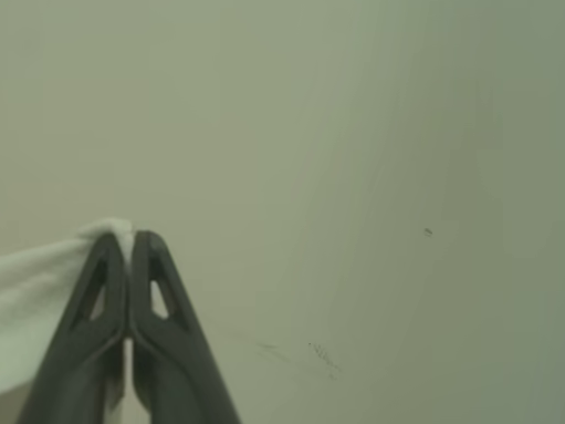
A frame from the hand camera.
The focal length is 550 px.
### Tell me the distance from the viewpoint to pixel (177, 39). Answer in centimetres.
32.2 cm.

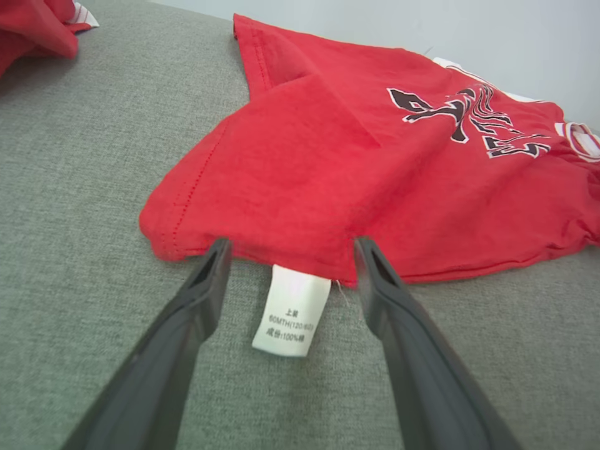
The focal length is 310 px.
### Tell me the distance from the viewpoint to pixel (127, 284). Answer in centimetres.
11.9 cm.

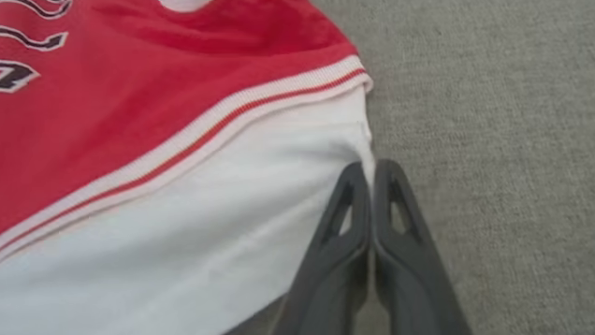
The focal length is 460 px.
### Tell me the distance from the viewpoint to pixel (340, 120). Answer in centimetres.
16.1 cm.

